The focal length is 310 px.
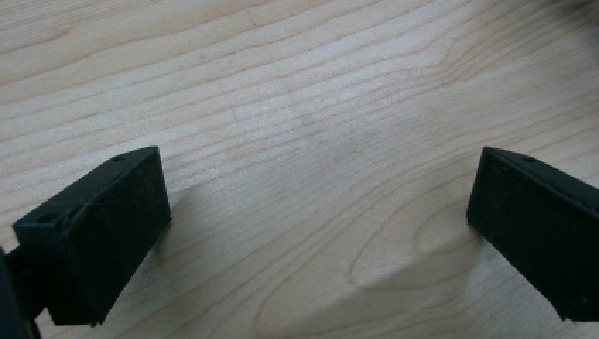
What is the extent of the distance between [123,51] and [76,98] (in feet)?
0.08

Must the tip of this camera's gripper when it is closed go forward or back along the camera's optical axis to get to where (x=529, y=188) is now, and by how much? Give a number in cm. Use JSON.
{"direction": "back", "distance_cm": 4.0}

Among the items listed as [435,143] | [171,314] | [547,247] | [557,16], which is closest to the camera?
[547,247]

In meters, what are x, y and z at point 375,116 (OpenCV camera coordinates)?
(0.028, -0.020, 0.113)

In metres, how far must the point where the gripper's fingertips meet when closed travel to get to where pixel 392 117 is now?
0.03

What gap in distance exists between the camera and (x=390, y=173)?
0.11 metres

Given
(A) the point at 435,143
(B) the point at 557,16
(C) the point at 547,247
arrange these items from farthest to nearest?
(B) the point at 557,16 > (A) the point at 435,143 > (C) the point at 547,247

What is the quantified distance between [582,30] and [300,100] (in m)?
0.12

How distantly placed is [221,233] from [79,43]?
0.09 meters

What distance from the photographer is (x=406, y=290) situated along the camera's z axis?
9.4 centimetres

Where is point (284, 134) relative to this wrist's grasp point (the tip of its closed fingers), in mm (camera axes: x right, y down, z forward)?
(-10, -8, 1)

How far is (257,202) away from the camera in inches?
3.98

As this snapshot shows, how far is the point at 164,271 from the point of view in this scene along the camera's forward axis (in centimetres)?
9.0

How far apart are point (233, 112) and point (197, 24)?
0.04 metres

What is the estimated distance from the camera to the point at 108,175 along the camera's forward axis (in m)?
0.07

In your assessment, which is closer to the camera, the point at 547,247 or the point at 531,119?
the point at 547,247

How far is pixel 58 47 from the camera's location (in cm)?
11.5

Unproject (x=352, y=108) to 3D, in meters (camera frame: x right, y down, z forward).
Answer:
(0.020, -0.023, 0.114)

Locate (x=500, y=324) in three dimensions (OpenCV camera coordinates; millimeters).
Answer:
(61, 47, 92)

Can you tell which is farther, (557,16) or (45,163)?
(557,16)

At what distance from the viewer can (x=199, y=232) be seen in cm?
9.7

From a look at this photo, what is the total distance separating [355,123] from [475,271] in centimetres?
6.2

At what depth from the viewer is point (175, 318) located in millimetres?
89

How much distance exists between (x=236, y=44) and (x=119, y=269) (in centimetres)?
8.9

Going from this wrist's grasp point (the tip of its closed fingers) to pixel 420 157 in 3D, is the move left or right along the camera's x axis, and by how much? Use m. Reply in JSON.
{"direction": "right", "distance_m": 0.038}

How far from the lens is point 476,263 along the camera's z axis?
0.319ft

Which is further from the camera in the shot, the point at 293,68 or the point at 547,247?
the point at 293,68
